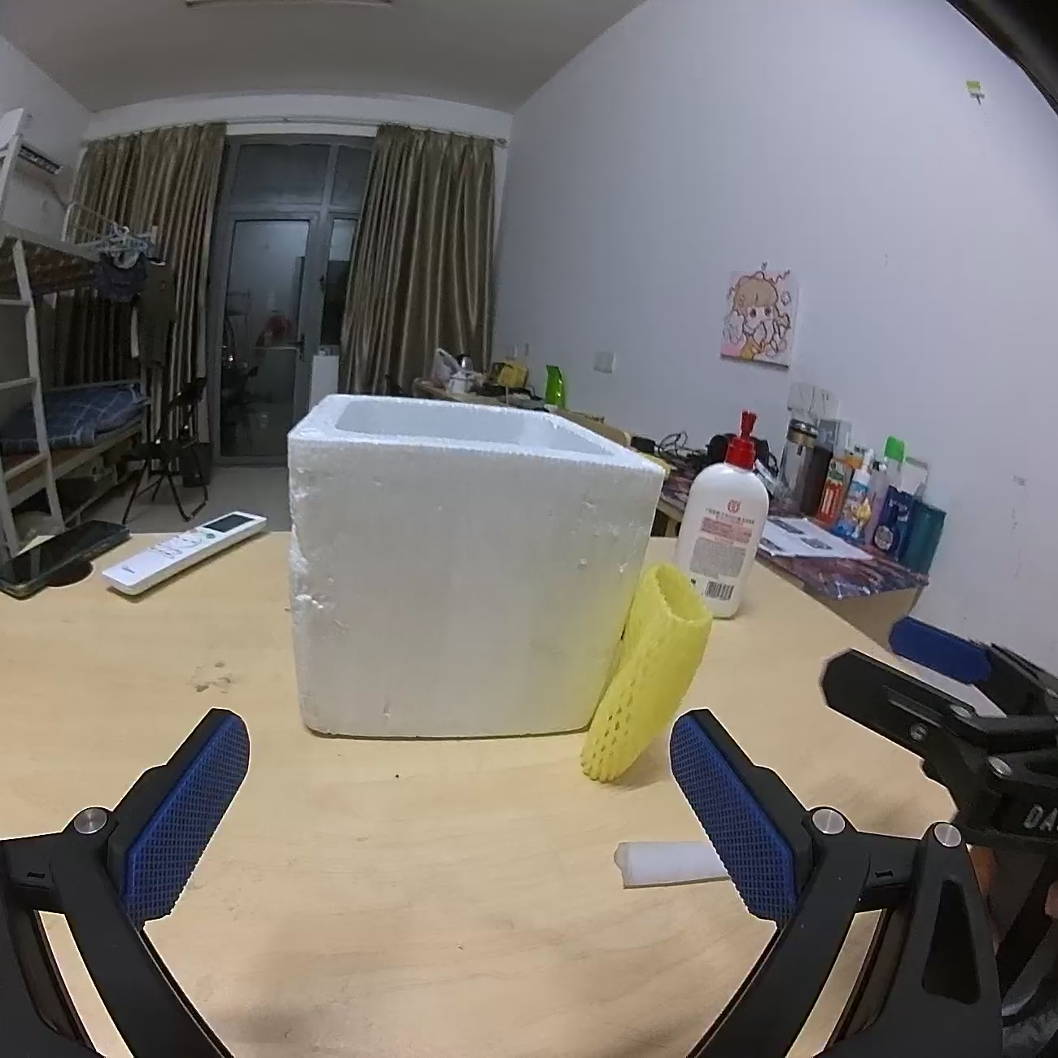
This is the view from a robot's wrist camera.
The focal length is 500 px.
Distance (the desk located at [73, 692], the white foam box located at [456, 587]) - 25.4 centimetres
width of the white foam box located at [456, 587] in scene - 16.7 centimetres
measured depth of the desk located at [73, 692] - 24.1 centimetres
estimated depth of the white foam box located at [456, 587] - 22.6 centimetres
